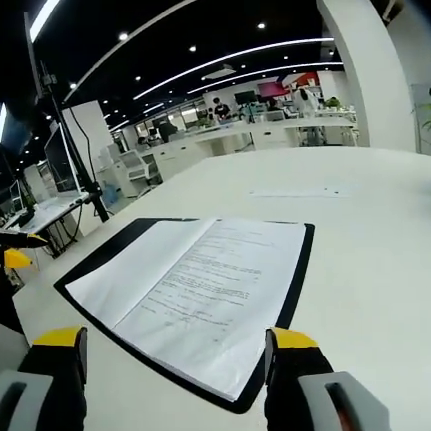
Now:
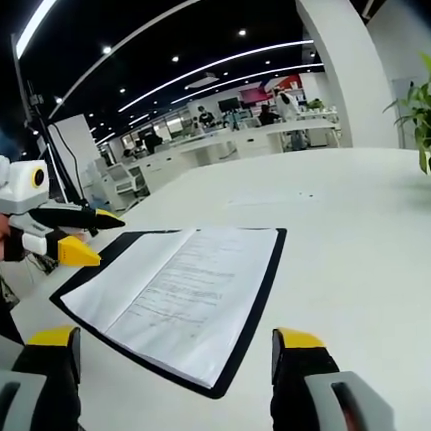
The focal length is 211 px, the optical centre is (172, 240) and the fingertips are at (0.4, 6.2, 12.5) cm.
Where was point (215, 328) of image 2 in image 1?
[242, 332]
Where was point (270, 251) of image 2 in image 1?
[299, 247]
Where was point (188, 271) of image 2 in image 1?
[209, 264]
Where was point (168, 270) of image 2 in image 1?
[186, 262]
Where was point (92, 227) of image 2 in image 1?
[103, 212]
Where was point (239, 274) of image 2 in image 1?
[266, 271]
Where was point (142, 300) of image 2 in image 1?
[156, 294]
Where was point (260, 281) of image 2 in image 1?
[290, 279]
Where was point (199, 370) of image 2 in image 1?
[223, 381]
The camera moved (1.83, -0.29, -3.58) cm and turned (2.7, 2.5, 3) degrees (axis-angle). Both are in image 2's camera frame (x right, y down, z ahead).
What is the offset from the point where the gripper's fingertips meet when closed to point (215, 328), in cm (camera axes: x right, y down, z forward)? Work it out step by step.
In image 1: (242, 332)
Lens distortion: too large to triangulate
Depth by eye: about 23.1 cm
Right of the camera: about 5.2 cm
Down from the camera: about 10.4 cm
Offset = (right, down, depth) - fingertips = (5.2, 10.4, 23.1) - (0.4, 6.2, 12.5) = (4.8, 4.2, 10.6) cm
Between the fingers? no
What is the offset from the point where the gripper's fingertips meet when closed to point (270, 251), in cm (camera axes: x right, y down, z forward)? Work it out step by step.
In image 1: (299, 247)
Lens distortion: too large to triangulate
Depth by eye: about 32.2 cm
Right of the camera: about 16.2 cm
Down from the camera: about 1.8 cm
Offset = (right, down, depth) - fingertips = (16.2, 1.8, 32.2) - (0.4, 6.2, 12.5) = (15.8, -4.4, 19.7) cm
Between the fingers? no
